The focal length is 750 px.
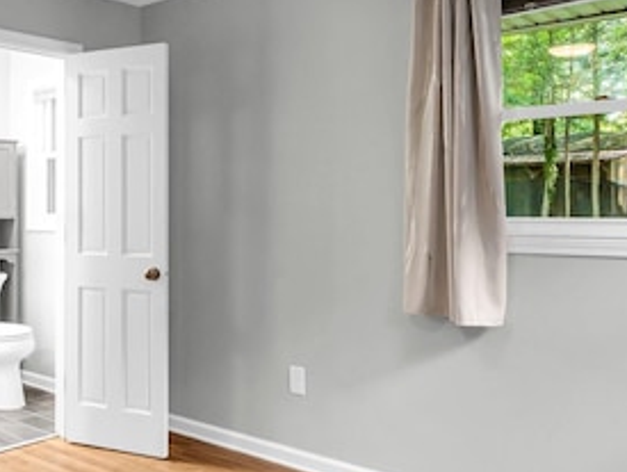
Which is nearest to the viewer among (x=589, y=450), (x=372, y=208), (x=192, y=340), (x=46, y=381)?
(x=589, y=450)

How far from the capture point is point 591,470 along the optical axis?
115 inches

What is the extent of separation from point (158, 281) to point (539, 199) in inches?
73.5

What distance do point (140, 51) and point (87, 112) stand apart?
1.55 feet

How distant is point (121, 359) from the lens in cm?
388

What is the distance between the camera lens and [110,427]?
12.8ft

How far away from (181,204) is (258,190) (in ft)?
1.99

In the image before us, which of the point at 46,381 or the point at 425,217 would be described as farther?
the point at 46,381

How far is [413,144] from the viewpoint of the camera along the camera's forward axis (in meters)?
3.21

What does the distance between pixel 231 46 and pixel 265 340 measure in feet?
5.17

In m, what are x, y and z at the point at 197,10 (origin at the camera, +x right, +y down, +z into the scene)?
(-0.67, -1.28, 4.14)

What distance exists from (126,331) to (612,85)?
2.54 meters

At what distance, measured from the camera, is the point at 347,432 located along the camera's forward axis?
358 centimetres

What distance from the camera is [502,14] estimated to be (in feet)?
10.3

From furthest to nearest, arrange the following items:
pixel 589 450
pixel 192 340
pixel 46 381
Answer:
1. pixel 46 381
2. pixel 192 340
3. pixel 589 450

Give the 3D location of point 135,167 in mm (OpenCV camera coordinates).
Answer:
(-937, -361, 3835)

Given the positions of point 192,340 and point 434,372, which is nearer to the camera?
point 434,372

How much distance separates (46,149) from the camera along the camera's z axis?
5002mm

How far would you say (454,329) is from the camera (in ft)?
10.6

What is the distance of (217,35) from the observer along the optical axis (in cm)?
404

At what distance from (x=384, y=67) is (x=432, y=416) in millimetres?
1546

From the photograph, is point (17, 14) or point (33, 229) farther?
point (33, 229)

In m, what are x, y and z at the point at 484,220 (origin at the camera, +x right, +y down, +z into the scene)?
(0.66, -0.07, 3.04)
